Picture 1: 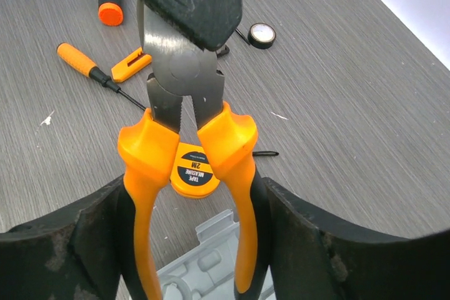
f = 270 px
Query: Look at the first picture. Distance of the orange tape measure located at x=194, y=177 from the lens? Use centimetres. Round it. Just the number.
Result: 29
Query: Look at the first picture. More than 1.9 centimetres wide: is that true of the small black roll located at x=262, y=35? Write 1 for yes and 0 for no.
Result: 1
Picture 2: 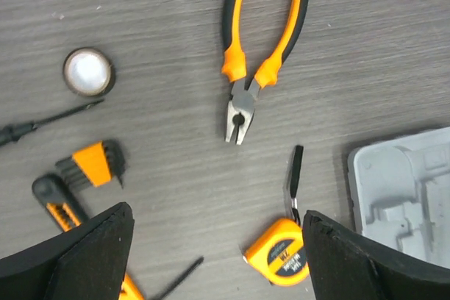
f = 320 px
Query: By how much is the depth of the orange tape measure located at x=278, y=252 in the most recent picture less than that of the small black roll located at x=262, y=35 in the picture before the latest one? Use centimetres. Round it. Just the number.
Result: 10
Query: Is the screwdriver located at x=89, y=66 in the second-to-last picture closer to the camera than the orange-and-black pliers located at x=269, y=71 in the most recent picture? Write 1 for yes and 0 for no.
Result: 0
